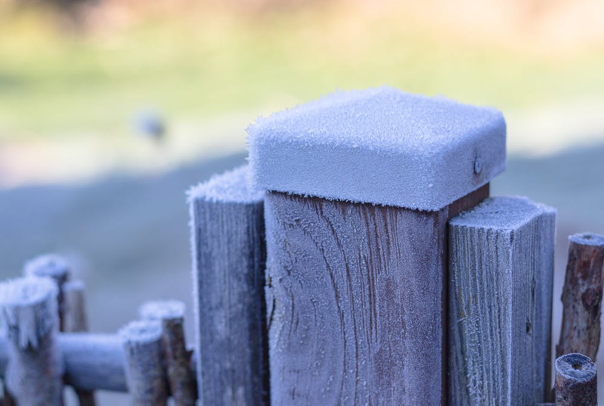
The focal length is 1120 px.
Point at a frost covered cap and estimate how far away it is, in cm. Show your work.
Location: (378, 149)
Endpoints: (249, 150), (505, 147)
Size in the image = sqrt((505 - 249)^2 + (150 - 147)^2) = 256 px
Actual size: about 14.0 cm
Depth = focal length * actual size / size in the image = 1120 * 14.0 / 256 = 61.2 cm
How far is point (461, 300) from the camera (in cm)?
62.9
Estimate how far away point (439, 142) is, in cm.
59.8
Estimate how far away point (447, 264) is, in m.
0.63
